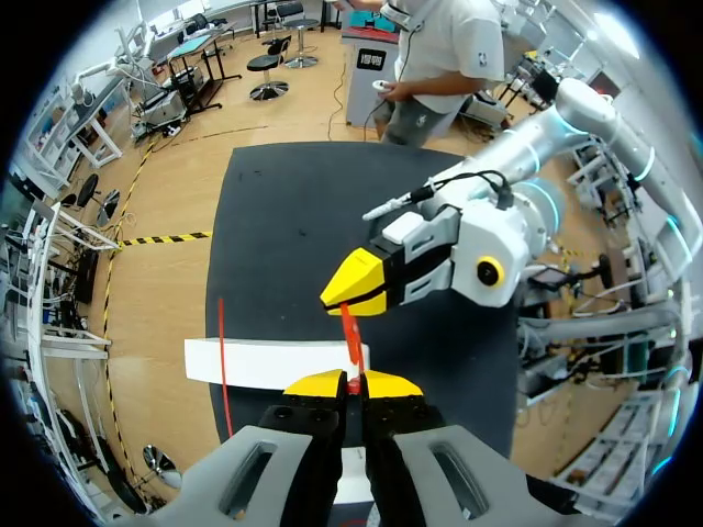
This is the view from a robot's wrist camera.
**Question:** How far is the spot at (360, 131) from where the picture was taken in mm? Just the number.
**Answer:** 1490

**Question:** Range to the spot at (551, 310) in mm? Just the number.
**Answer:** 1109

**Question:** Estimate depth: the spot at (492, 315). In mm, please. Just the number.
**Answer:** 459

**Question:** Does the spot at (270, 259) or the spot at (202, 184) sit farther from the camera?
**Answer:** spot at (202, 184)

